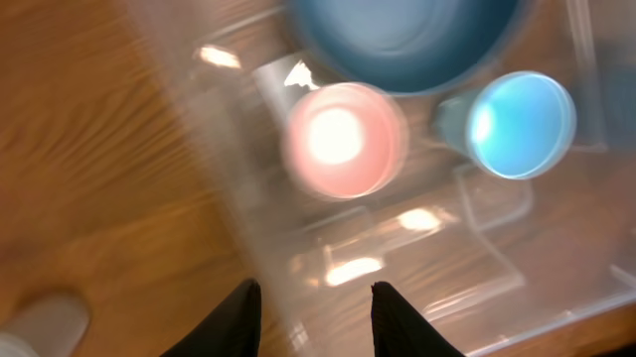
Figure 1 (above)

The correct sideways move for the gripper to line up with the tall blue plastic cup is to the right.
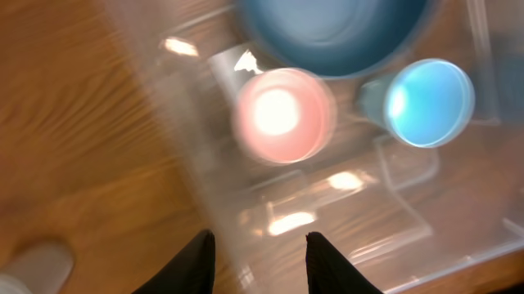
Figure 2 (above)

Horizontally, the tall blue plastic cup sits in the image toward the right.
